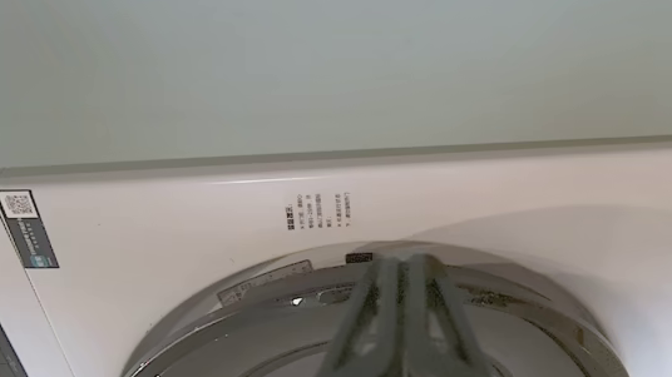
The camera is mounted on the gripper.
| 3D distance between the spot at pixel column 478, row 118 and the spot at pixel column 515, row 362 (cm) | 21 |
| the spot at pixel column 490, row 202 depth (cm) | 42 |
| measured distance the spot at pixel column 33, row 350 to the spot at pixel column 204, row 331 (cm) | 16 |
| distance between the spot at pixel column 5, row 180 and the spot at pixel column 652, row 289 (cm) | 48 |
| the spot at pixel column 33, row 350 z-depth (cm) | 49 |
| depth reading for the spot at pixel column 652, row 289 (cm) | 47 |
| distance from camera to the spot at pixel column 204, row 331 (cm) | 43 |
